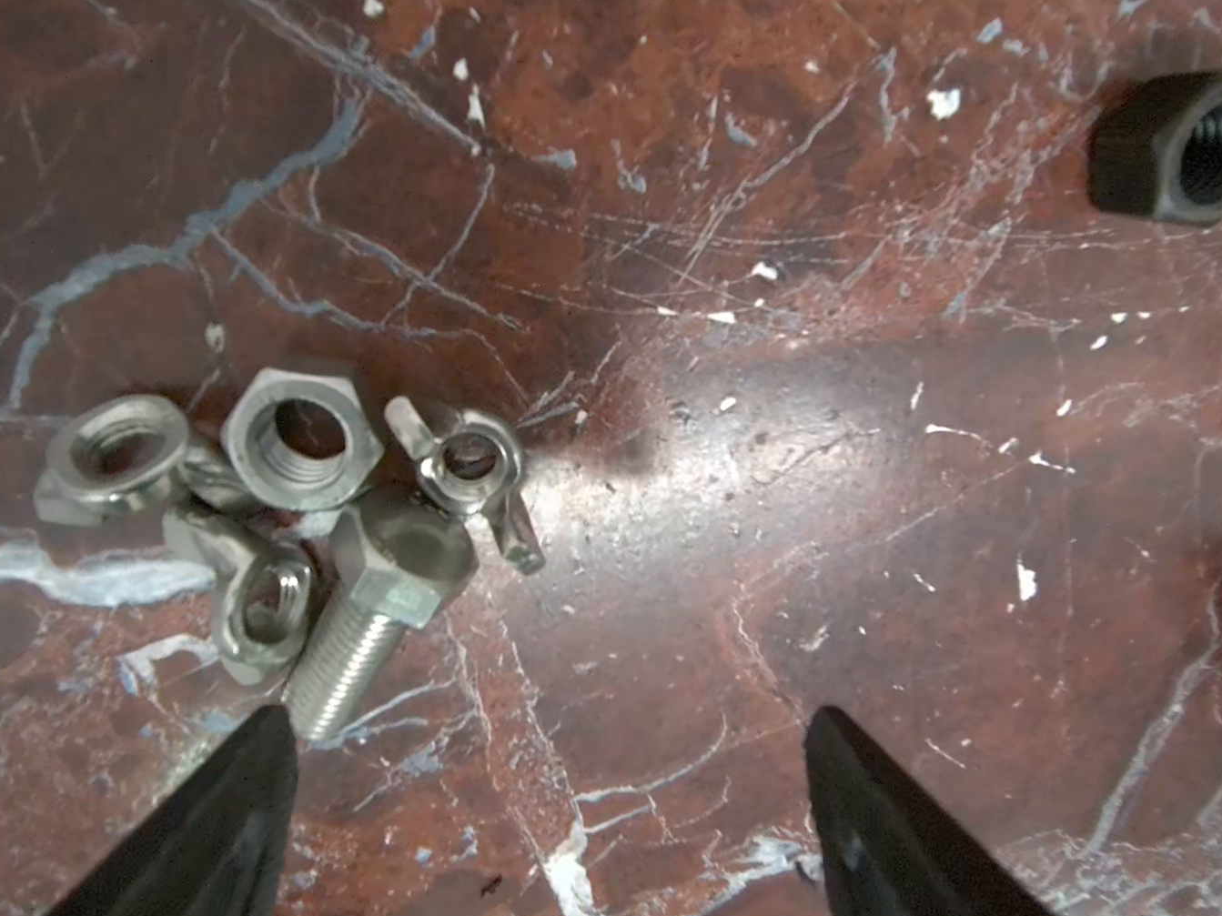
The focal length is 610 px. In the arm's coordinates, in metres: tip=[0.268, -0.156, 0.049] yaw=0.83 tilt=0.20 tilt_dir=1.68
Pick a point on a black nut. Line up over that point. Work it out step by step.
Black nut: at (1182, 150)
Going straight down, the gripper lands at: (525, 580)
Offset right in the image ≈ 0.115 m
Offset up in the image ≈ 0.082 m
Image right, in the arm's axes = (cos(yaw), sin(yaw)) = (cos(0.83), sin(0.83)) = (0.675, 0.738)
Image up, in the arm's axes = (-sin(yaw), cos(yaw)) = (-0.738, 0.675)
Move = offset right × image right + offset up × image up = 0.115 × (0.675, 0.738) + 0.082 × (-0.738, 0.675) = (0.017, 0.140) m
Goal = tip + move = (0.268, -0.156) + (0.017, 0.140) = (0.285, -0.016) m
Length of the move = √(0.017² + 0.140²) = 0.141 m
Lined up before the move (within 0.02 m)? 0.141 ≥ 0.02, so no
